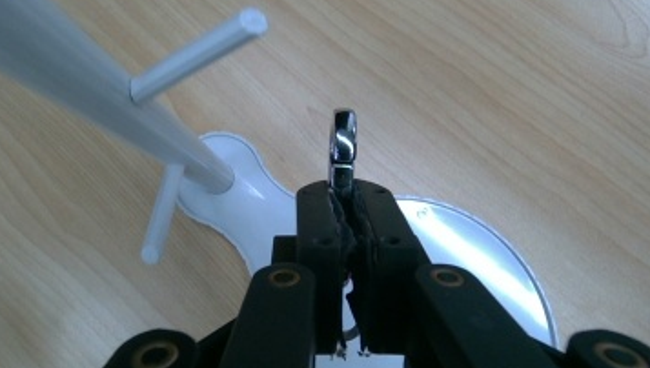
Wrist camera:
**Question:** Estimate the camera's range to the surface at (346, 135). I need it in millimeters.
**Answer:** ~104 mm

**Question:** Estimate the camera's range to the surface at (168, 121). I need it in millimeters.
**Answer:** ~144 mm

**Question:** I'd like the distance from the camera to the surface at (0, 115). I need it in millimeters.
**Answer:** ~268 mm

**Question:** What distance is the surface at (630, 192) from the camera at? I need it in millimeters.
**Answer:** ~245 mm

**Question:** what's the real distance the surface at (450, 119) to the surface at (0, 115)
I need it in millimeters.
**Answer:** ~309 mm

